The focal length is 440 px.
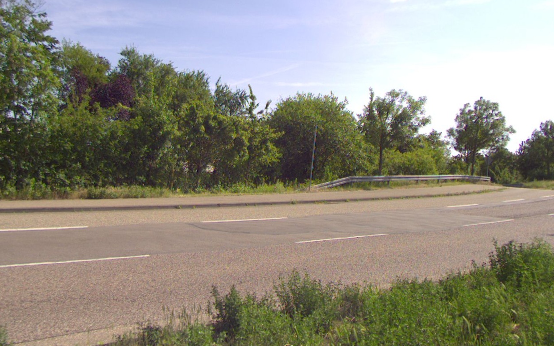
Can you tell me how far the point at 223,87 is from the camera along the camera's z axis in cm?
4256

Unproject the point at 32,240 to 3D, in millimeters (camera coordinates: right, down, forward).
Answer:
(-4242, 1123, 7164)

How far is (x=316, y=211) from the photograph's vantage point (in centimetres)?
1475

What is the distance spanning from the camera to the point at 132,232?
848cm

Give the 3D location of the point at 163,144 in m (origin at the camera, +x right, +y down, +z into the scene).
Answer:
(-4.96, -1.20, 18.63)

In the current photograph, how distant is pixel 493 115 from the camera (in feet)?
148

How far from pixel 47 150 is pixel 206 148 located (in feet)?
28.4

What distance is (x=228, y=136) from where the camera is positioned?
21.9 m

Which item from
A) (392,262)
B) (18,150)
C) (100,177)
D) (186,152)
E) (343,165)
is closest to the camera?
(392,262)

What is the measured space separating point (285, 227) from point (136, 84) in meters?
27.3

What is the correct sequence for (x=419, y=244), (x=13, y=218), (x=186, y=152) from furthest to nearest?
1. (x=186, y=152)
2. (x=13, y=218)
3. (x=419, y=244)

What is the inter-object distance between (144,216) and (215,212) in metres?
2.39

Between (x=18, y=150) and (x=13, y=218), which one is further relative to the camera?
(x=18, y=150)

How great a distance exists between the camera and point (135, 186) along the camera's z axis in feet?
56.6

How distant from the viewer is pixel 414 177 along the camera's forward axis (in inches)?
1290

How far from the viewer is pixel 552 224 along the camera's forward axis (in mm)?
12769

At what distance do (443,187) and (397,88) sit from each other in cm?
698

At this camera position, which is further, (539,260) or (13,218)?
(13,218)

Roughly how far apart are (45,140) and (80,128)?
169cm

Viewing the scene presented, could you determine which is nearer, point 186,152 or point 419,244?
point 419,244

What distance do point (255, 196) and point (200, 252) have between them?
11303mm

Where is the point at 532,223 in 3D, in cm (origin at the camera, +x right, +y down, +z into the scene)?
(677, 131, 1272)

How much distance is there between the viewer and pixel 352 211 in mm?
14637
